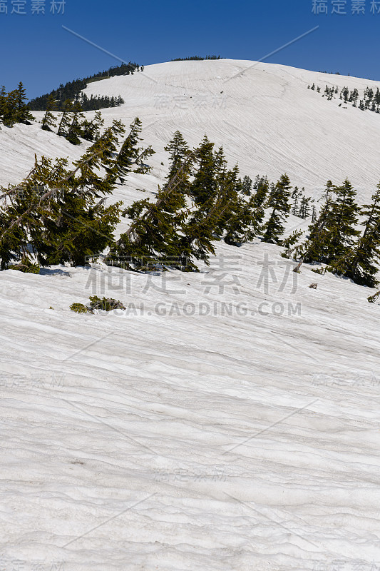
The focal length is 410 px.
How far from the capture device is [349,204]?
43.4 meters

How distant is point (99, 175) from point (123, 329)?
139 feet

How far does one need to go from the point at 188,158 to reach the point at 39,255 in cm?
1349

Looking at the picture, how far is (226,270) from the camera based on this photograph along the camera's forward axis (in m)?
28.3

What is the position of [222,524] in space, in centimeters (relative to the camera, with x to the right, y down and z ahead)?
(32, 236, 400)

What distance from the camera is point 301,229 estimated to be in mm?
58781

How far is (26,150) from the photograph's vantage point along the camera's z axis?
48500mm

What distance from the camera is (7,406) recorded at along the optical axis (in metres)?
5.70

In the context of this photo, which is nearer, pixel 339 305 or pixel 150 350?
pixel 150 350

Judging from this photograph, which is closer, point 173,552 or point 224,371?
point 173,552

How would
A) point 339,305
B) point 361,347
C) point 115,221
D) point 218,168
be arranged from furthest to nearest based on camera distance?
point 218,168, point 339,305, point 115,221, point 361,347

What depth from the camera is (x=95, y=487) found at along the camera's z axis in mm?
4188

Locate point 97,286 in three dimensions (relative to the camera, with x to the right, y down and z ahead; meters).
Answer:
(-3.67, 0.04, 16.08)

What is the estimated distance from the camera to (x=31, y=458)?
4.46 m

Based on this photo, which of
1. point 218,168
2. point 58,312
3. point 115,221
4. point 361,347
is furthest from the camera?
point 218,168

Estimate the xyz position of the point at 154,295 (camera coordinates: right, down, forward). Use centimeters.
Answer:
(-150, 40, 1703)

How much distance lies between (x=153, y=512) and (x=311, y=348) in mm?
10359

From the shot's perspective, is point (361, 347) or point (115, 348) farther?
point (361, 347)

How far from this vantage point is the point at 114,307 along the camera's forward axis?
1355 cm

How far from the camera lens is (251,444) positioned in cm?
591

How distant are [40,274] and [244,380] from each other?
10634 mm

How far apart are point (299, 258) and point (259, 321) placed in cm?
2775

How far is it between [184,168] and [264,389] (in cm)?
2017
